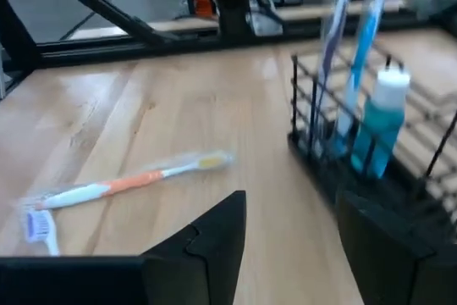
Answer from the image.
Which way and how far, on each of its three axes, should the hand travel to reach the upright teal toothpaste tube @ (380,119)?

right by 2.9 in / up by 0.4 in / forward by 4.0 in

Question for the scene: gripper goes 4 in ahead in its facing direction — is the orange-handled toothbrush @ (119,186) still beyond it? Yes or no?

yes

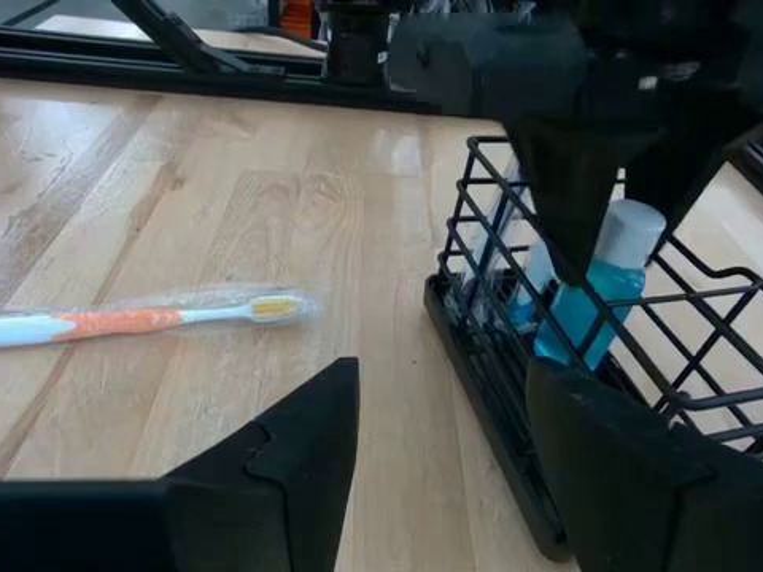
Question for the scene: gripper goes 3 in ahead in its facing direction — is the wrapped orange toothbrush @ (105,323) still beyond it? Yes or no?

yes

